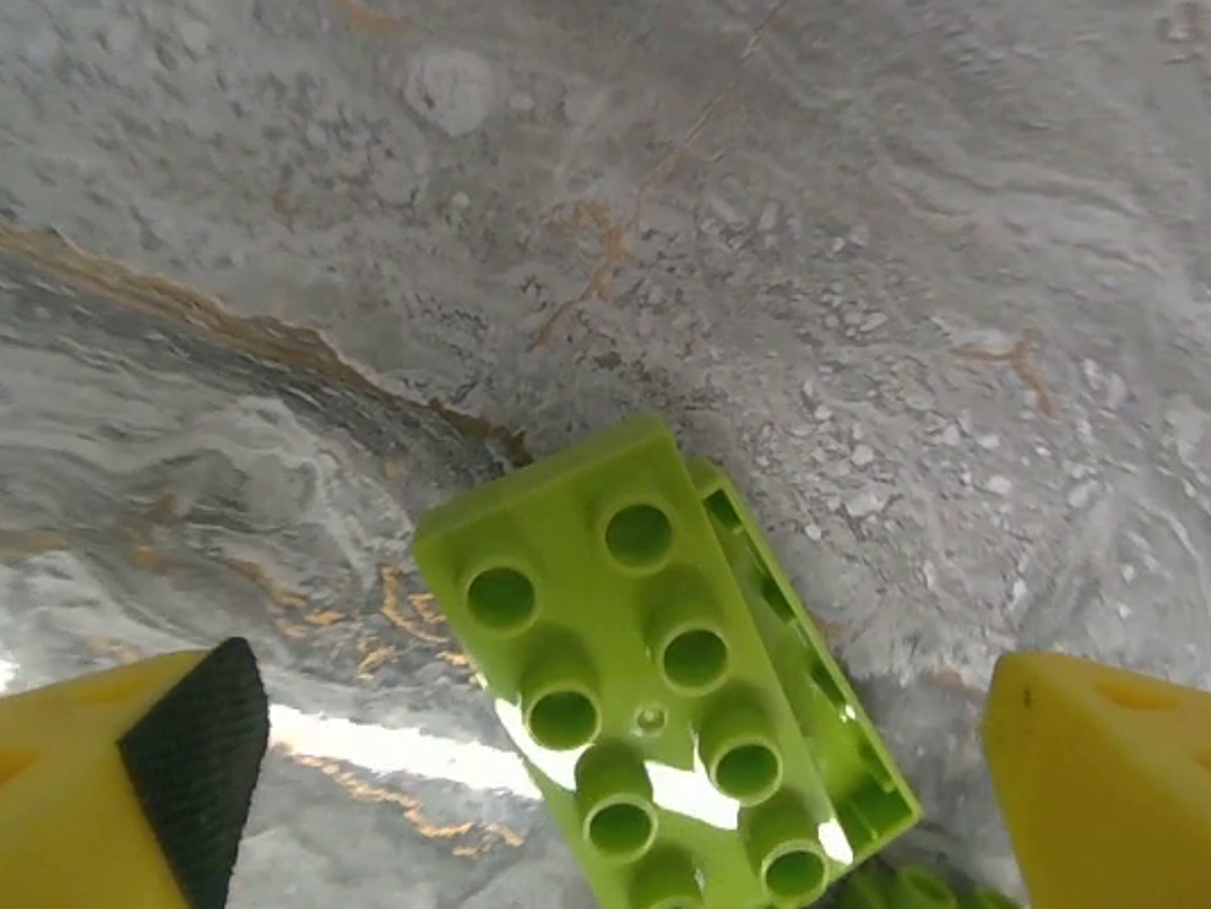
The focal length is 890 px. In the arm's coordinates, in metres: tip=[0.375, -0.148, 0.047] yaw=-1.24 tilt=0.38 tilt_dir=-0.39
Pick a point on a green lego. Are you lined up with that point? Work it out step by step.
Green lego: pixel (710, 767)
Spot straight below the gripper: (596, 663)
Error right in the picture: about 0.012 m
Error up in the picture: about -0.011 m
Picture right, in the arm's axes = (cos(yaw), sin(yaw)) = (cos(-1.24), sin(-1.24)) = (0.325, -0.946)
Picture up, in the arm's axes = (-sin(yaw), cos(yaw)) = (0.946, 0.325)
Move = error right * picture right + error up * picture up = 0.012 * (0.325, -0.946) + (-0.011) * (0.946, 0.325) = (-0.007, -0.015) m
Goal = tip + move = (0.375, -0.148) + (-0.007, -0.015) = (0.368, -0.163) m
Length of the move = sqrt((-0.007)^2 + (-0.015)^2) = 0.017 m
Lined up (within 0.02 m)? 0.017 < 0.02, so yes
